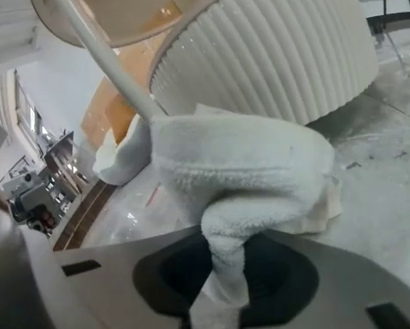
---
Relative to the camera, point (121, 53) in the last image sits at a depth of 41.0 in.
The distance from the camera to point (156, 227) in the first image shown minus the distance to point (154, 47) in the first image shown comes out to -27.1 in.
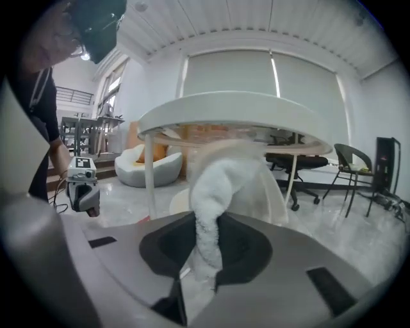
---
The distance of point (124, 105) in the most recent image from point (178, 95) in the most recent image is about 65.9 in.
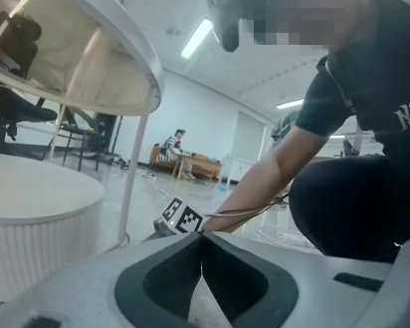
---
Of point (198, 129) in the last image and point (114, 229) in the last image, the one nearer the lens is point (114, 229) in the last image.
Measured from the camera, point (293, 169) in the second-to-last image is 14.0 in away.
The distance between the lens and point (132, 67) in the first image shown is 43.5 in.
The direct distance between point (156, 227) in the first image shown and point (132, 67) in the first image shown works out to 58.6 in.
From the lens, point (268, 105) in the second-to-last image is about 2.9 in away.
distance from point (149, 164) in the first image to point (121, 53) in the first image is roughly 46.5 in
